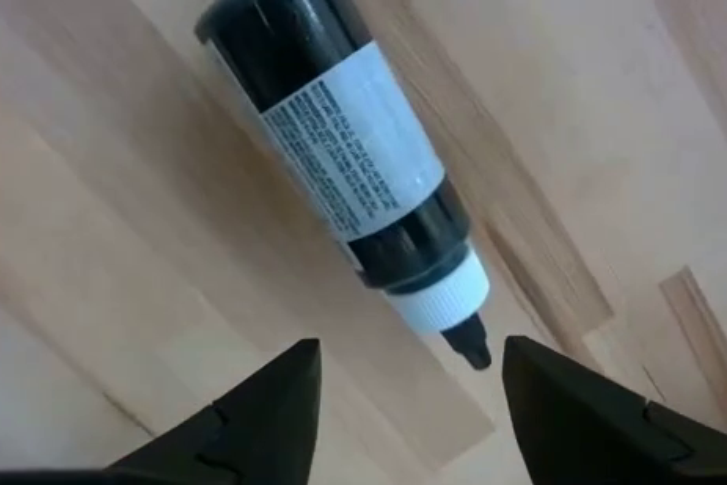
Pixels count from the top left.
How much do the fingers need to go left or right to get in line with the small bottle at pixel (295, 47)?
Left by 2.7 centimetres
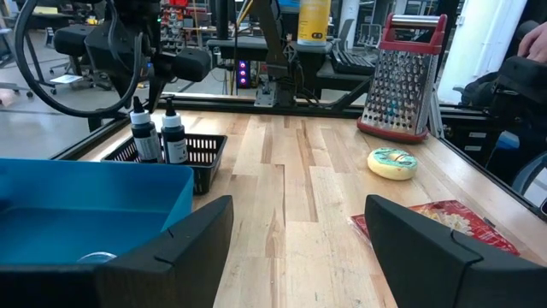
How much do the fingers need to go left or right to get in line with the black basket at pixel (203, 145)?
Left by 13.2 centimetres
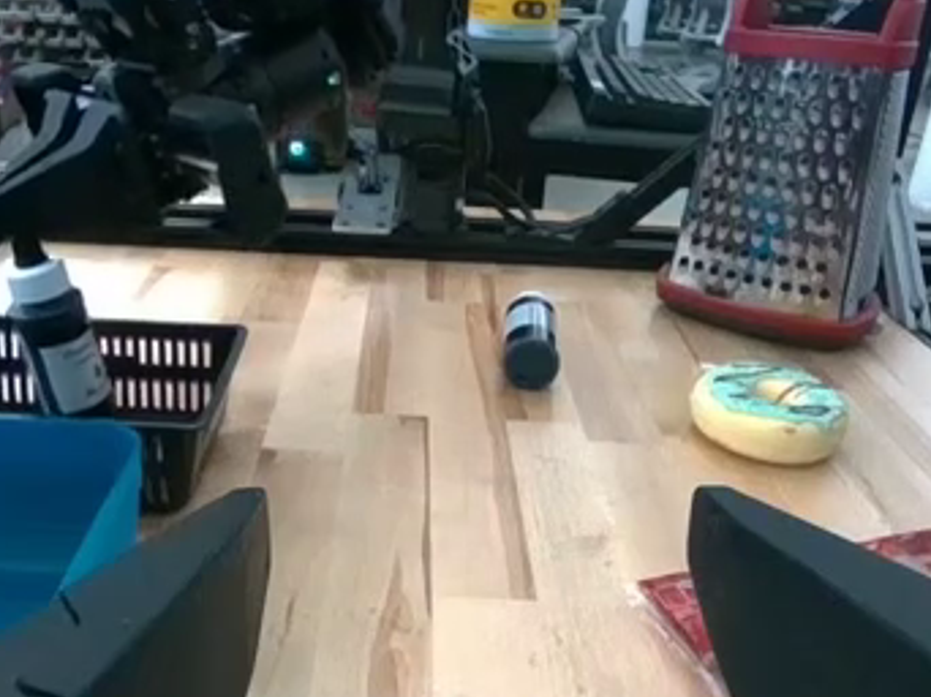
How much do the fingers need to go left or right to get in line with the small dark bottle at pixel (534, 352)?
Right by 6.7 centimetres
